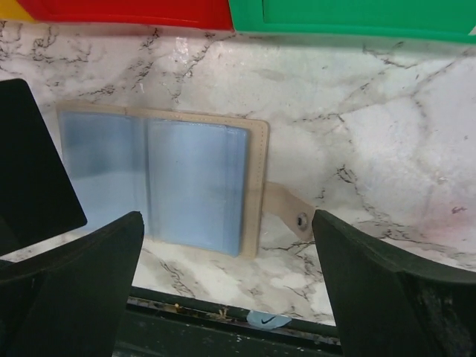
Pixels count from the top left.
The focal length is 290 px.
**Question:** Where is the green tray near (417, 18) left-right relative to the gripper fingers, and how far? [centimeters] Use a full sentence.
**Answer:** The horizontal offset in the image from the tool tip to the green tray near (417, 18) is 8.0 cm to the right.

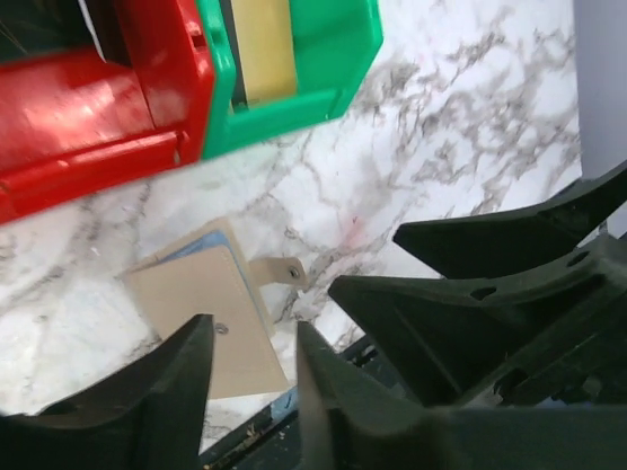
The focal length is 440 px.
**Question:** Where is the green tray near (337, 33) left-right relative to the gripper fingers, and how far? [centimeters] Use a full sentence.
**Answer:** The horizontal offset in the image from the tool tip to the green tray near (337, 33) is 5.1 cm to the right.

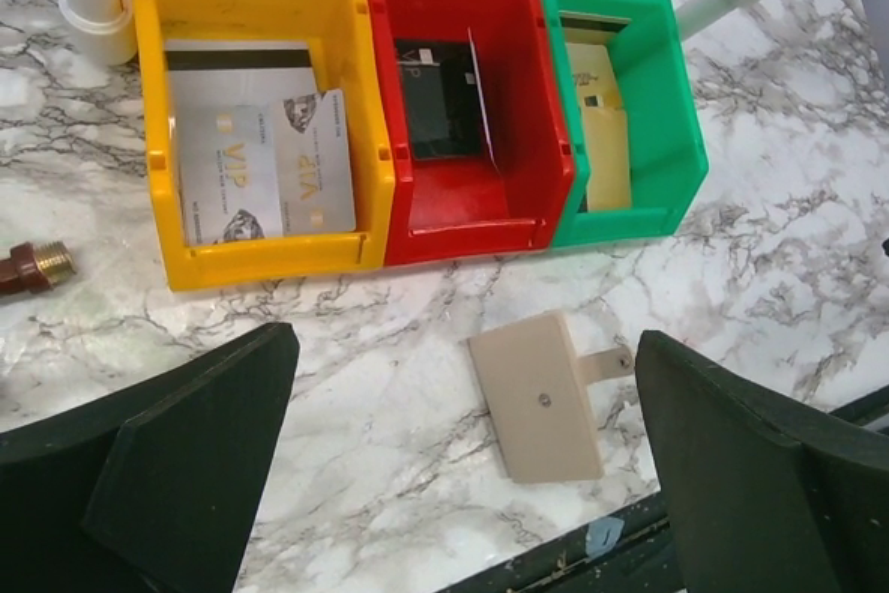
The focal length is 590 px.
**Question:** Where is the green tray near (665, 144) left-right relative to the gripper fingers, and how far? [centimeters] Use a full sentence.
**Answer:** The horizontal offset in the image from the tool tip to the green tray near (665, 144) is 14.8 cm to the right.

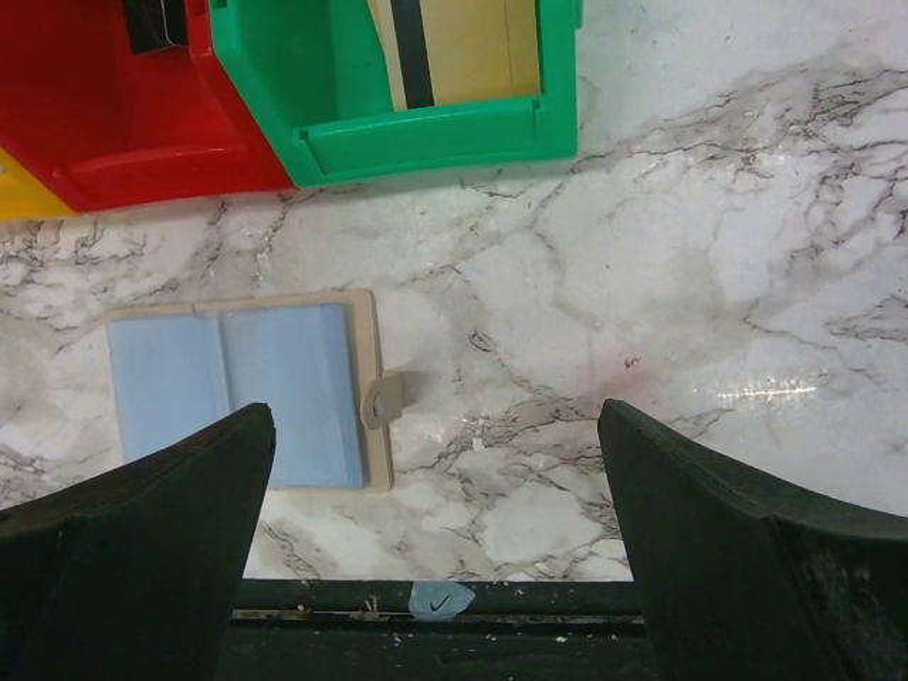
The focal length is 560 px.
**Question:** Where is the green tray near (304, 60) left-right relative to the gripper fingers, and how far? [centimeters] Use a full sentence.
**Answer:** The horizontal offset in the image from the tool tip to the green tray near (304, 60) is 5.6 cm to the left.

